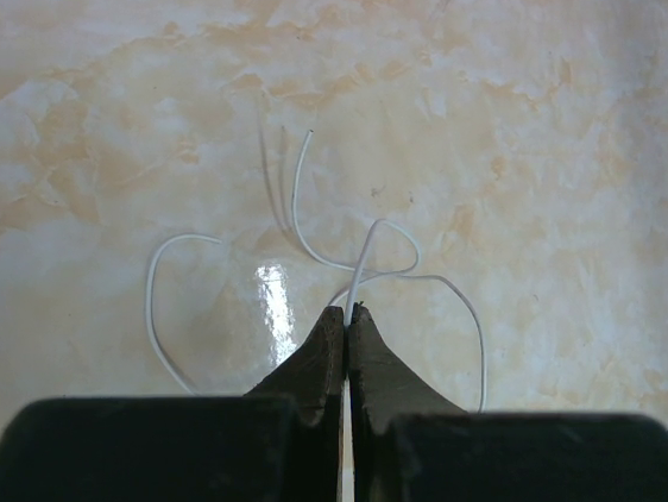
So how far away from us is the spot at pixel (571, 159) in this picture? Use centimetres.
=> 32.0 centimetres
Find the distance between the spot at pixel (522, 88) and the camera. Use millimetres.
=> 302 millimetres
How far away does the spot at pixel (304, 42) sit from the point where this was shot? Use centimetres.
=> 22.3 centimetres
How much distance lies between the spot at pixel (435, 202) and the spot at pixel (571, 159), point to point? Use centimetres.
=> 13.5 centimetres
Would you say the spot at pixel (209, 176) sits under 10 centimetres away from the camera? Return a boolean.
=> false
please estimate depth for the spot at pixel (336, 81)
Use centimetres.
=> 22.9 centimetres
